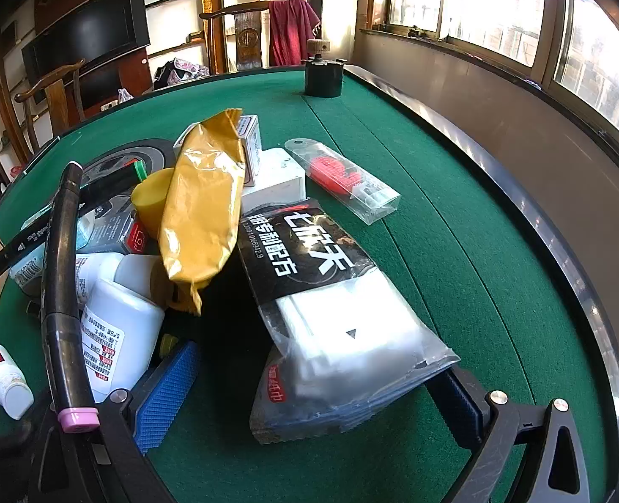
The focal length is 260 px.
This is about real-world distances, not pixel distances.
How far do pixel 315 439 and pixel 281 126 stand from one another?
12.21 inches

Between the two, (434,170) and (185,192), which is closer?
(185,192)

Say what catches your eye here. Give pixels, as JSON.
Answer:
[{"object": "clear bag", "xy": [346, 333]}]

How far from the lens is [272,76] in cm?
47.2

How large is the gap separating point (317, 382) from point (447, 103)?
1.345 metres

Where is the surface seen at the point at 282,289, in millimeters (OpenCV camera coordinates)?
(-11, 15, 99)

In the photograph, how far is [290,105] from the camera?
0.342 metres

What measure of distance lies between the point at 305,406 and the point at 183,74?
1917 millimetres

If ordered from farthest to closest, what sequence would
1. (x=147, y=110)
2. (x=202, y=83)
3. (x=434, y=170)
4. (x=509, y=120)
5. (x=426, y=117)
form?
(x=509, y=120) > (x=202, y=83) > (x=147, y=110) > (x=426, y=117) > (x=434, y=170)

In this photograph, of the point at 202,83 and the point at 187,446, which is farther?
the point at 202,83

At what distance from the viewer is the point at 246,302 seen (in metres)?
0.143

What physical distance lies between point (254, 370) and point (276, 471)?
0.054 metres

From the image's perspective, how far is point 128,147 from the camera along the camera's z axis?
0.933 feet

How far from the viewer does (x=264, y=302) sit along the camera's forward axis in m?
0.096

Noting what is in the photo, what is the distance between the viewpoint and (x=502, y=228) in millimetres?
193

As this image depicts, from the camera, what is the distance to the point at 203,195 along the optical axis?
0.111 metres

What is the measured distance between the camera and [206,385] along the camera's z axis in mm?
113

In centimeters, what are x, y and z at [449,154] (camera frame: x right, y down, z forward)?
(17.1, -12.1, 27.1)
